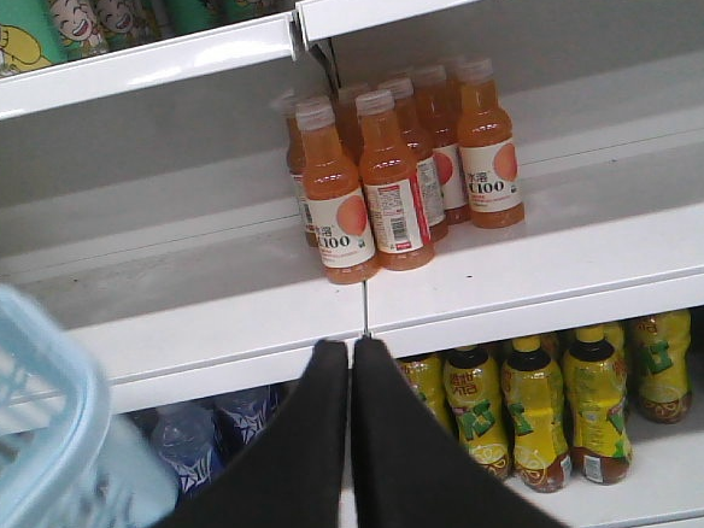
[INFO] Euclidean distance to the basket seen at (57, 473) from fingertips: 184 millimeters
